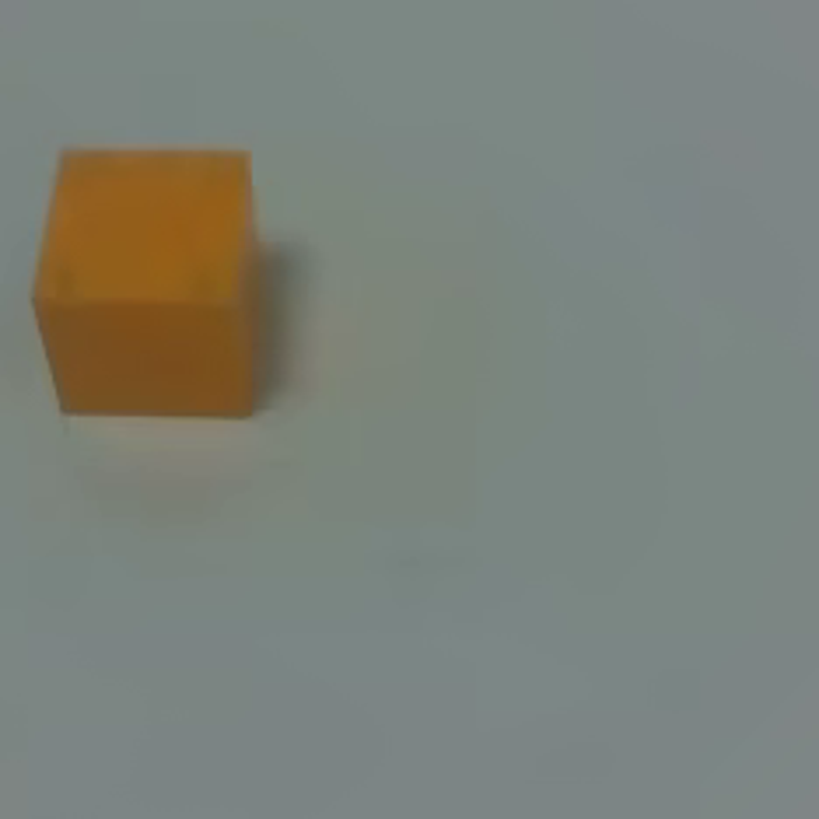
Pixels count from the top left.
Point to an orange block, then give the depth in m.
column 152, row 281, 0.410 meters
